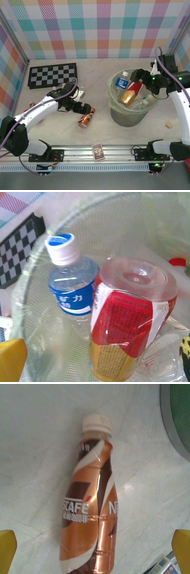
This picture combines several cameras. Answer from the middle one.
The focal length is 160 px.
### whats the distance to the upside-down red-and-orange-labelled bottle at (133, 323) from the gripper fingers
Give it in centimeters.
4 cm

